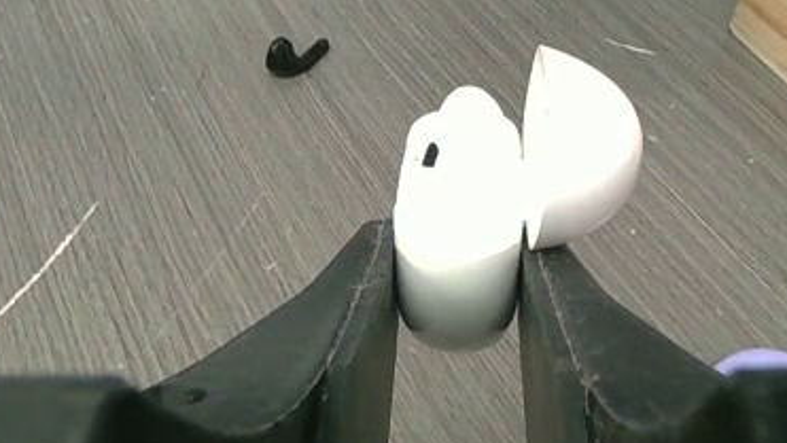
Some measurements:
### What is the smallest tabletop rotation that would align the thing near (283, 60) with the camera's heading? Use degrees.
55°

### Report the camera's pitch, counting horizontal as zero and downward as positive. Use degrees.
51°

